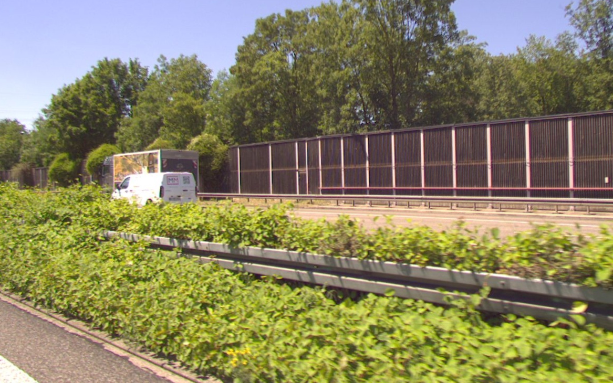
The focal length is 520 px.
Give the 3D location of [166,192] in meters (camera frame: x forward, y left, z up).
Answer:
(23.15, 5.89, -0.01)

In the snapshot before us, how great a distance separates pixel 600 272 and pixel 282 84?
41609 millimetres

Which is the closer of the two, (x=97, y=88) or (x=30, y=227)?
(x=30, y=227)

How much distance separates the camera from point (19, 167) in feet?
263

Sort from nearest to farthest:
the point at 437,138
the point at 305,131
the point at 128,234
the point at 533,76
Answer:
the point at 128,234 < the point at 437,138 < the point at 305,131 < the point at 533,76

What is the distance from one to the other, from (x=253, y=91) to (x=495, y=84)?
1213 inches

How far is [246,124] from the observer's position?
4193 centimetres

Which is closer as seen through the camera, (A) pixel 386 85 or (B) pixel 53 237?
(B) pixel 53 237

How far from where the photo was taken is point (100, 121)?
64422mm

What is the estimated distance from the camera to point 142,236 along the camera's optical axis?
315 inches

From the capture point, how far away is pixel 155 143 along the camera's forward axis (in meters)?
55.5

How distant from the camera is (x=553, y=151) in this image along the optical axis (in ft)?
73.6

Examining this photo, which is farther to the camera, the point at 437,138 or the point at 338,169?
the point at 338,169

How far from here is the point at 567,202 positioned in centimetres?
2082

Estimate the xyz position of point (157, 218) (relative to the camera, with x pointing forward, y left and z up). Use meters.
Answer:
(8.19, 2.21, -0.39)

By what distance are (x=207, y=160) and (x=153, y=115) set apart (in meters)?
30.4

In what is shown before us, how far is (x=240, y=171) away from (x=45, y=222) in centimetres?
3053

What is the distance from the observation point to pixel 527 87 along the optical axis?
56.8m

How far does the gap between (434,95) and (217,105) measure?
2150cm

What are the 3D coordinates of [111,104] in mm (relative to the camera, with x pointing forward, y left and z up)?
(65241, 23021, 10114)

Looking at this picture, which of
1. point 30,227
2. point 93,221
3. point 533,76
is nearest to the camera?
point 93,221

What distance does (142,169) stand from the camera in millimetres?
34237

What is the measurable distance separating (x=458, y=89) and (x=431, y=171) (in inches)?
414
